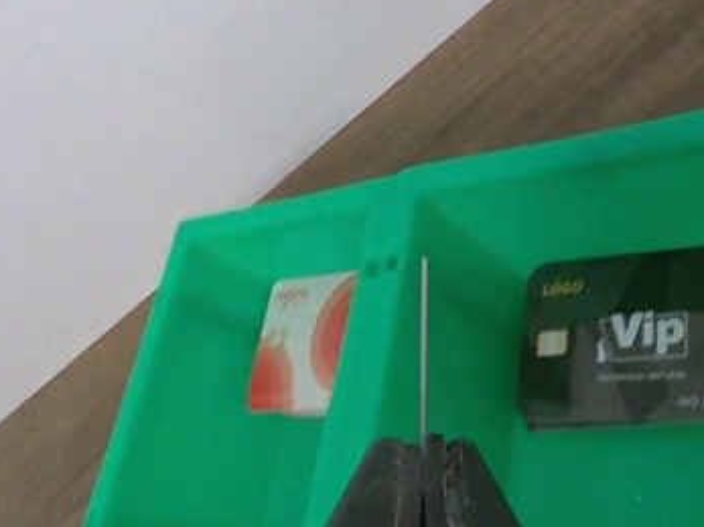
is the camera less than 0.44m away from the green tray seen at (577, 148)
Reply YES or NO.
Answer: YES
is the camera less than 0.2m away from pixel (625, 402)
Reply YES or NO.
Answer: NO
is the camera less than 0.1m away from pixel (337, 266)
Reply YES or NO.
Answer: NO
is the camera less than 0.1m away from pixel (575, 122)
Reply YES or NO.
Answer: NO
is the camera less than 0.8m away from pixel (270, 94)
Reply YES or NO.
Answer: YES
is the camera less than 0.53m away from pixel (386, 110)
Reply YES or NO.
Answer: YES
